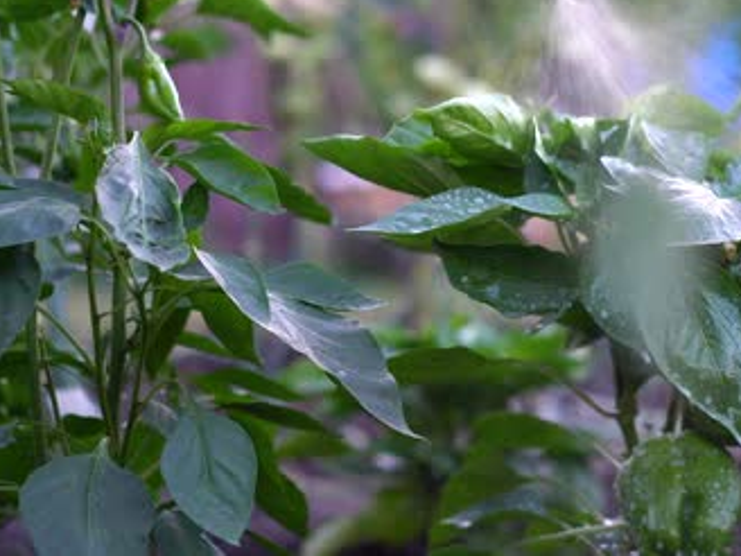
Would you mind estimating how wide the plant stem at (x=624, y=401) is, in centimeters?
That'd be about 1.2 centimeters.
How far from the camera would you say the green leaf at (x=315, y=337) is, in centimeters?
The camera is 99.2 centimeters from the green leaf at (x=315, y=337).
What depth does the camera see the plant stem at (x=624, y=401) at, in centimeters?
Around 115.5 centimeters.
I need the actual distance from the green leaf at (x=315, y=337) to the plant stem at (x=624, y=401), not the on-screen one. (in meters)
About 0.229 meters apart.
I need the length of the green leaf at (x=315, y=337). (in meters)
It comes to about 0.138 meters.
